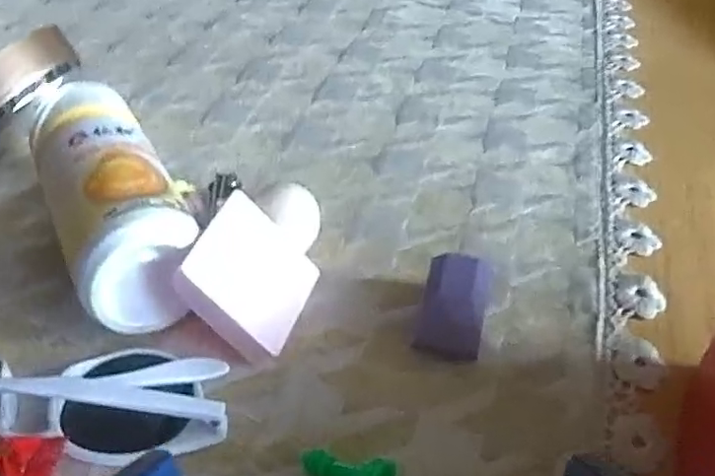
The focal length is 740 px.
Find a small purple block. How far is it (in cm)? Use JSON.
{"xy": [449, 327], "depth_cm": 23.9}
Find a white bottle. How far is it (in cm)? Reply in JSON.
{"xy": [125, 230], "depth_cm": 21.0}
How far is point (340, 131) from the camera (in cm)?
33.4
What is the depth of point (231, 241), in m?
0.229
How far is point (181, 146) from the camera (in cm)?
31.9
